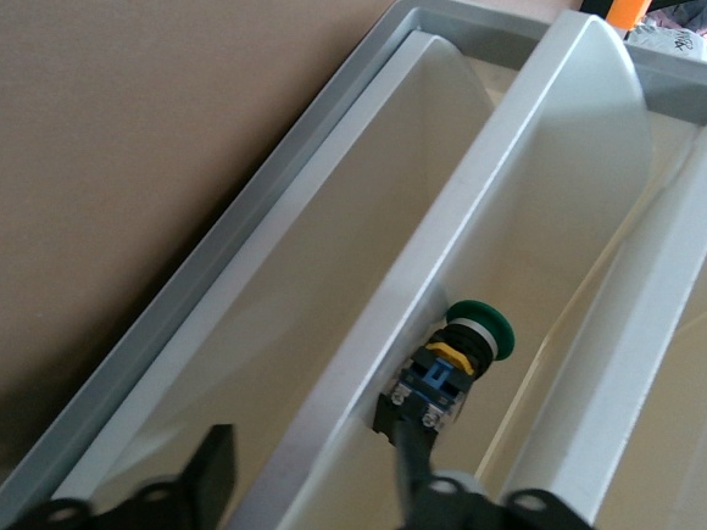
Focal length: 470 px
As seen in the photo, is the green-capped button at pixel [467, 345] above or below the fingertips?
above

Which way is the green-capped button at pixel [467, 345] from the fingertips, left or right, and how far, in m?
right by 0.065 meters

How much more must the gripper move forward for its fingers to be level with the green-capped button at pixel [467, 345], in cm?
5.2 centimeters

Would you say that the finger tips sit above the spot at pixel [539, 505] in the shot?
yes

